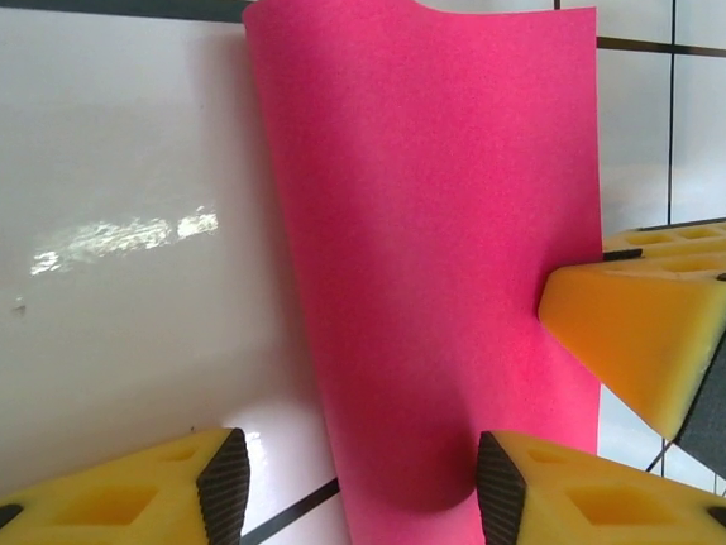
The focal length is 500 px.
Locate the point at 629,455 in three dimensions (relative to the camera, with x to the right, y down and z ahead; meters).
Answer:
(0.125, 0.086, 0.236)

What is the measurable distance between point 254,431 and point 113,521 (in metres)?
0.032

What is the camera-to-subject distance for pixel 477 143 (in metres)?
0.106

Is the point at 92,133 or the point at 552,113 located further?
the point at 552,113

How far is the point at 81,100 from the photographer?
0.239 feet

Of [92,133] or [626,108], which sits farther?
[626,108]

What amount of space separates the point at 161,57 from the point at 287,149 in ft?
0.081

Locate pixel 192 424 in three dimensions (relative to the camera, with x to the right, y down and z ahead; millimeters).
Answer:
(-31, 27, 90)

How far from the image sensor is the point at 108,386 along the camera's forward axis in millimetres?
80

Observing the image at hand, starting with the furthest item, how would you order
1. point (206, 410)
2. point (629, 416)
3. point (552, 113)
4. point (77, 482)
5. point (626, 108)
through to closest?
point (629, 416), point (626, 108), point (552, 113), point (206, 410), point (77, 482)

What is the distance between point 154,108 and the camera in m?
0.080

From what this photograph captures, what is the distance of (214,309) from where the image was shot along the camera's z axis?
0.297 feet

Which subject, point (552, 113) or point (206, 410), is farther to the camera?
point (552, 113)

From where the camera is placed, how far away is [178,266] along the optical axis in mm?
85

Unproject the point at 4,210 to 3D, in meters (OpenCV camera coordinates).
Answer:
(-0.050, -0.009, 0.068)

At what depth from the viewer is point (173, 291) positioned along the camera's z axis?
0.279 ft

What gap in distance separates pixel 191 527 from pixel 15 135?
0.193 ft

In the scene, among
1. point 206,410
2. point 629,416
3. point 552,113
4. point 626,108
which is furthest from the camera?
point 629,416

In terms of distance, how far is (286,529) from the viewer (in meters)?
0.107

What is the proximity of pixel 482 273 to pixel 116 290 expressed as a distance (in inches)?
2.89

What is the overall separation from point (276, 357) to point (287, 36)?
5.9 centimetres

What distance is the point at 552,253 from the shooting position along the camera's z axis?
130 millimetres

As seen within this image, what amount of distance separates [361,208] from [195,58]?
0.038m
